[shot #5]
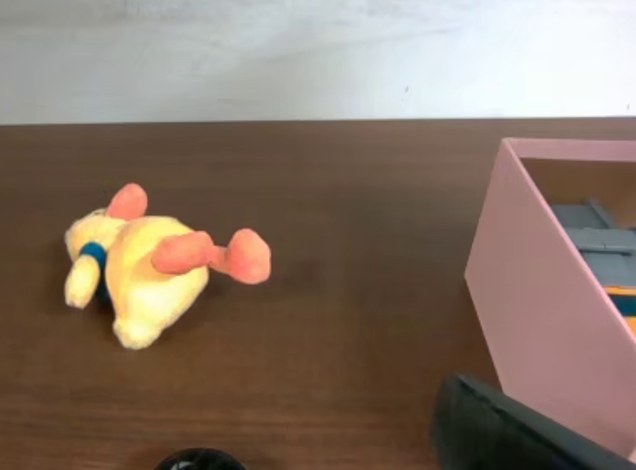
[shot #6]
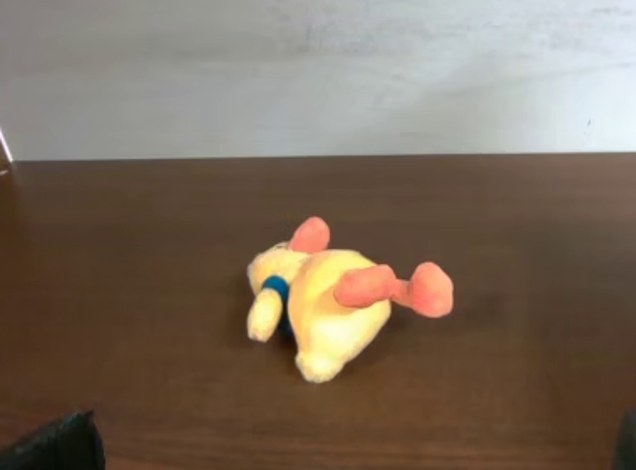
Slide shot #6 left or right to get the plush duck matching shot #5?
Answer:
left
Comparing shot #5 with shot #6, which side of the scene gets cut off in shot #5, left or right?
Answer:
left
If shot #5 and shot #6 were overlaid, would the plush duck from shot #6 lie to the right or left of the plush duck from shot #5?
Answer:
right
